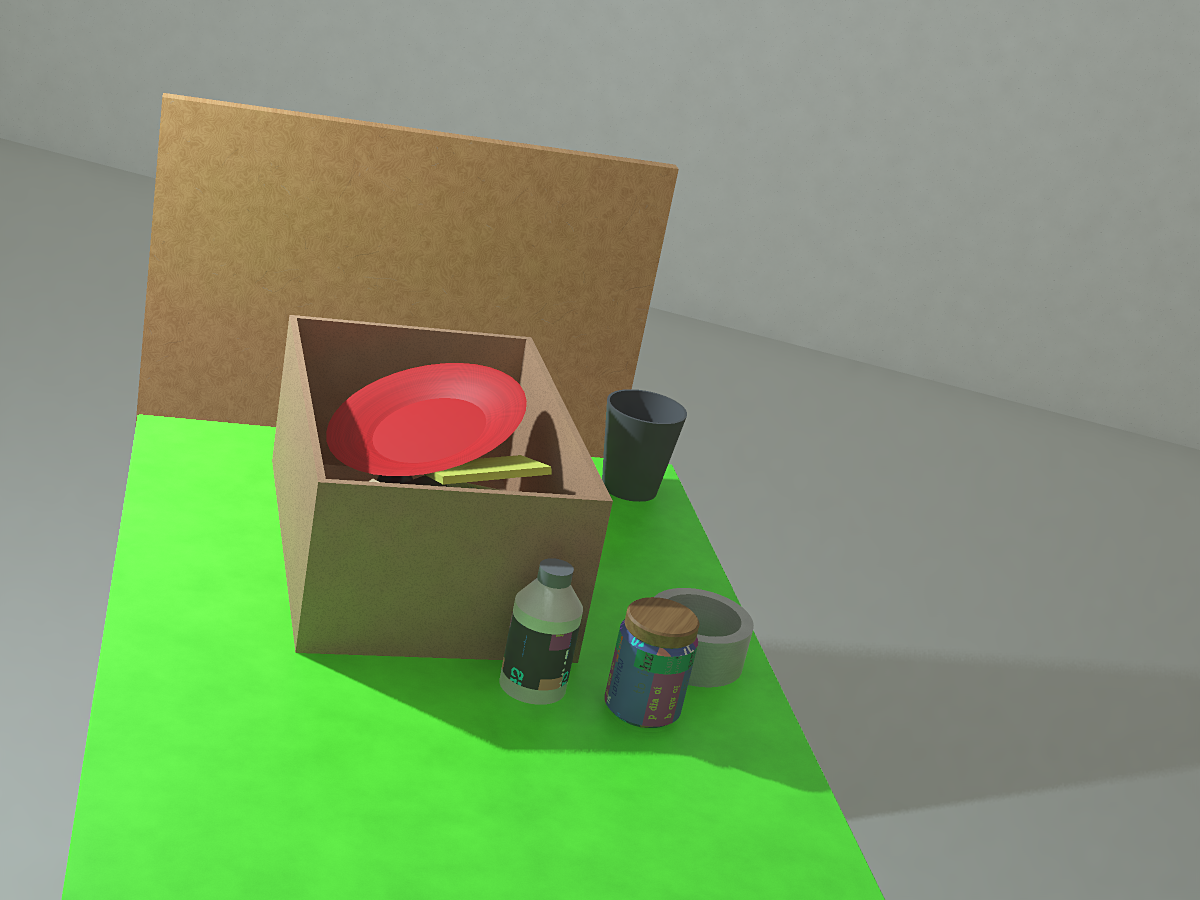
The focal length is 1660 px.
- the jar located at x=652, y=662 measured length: 0.11 meters
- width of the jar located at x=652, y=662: 0.07 meters
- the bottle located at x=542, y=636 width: 0.06 meters
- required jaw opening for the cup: 0.08 meters
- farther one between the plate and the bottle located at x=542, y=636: The plate
